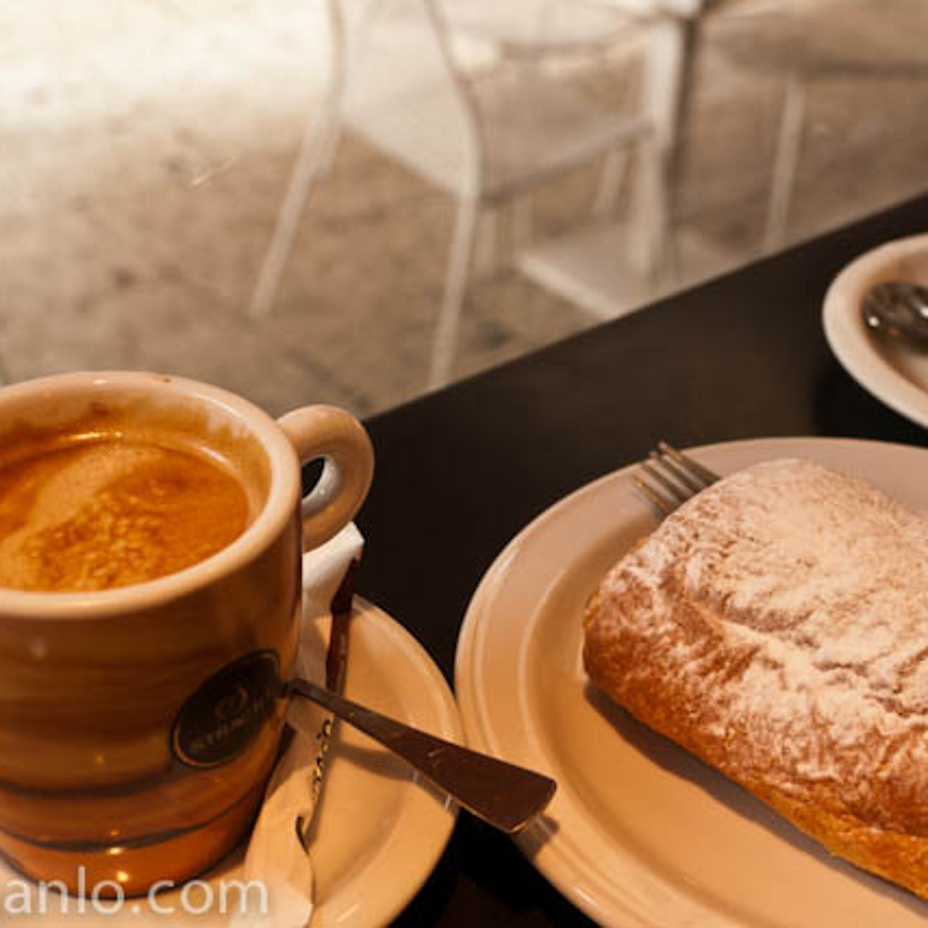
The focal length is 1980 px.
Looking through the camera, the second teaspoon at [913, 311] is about 0.59 m away.
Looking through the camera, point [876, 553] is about 0.43 m away.
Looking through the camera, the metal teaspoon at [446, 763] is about 0.41 m away.
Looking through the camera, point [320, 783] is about 0.41 m away.
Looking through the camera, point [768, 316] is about 0.61 m away.
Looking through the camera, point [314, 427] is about 0.41 m away.
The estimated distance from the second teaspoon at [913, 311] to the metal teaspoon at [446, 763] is 0.25 m.
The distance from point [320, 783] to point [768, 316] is 0.25 m.
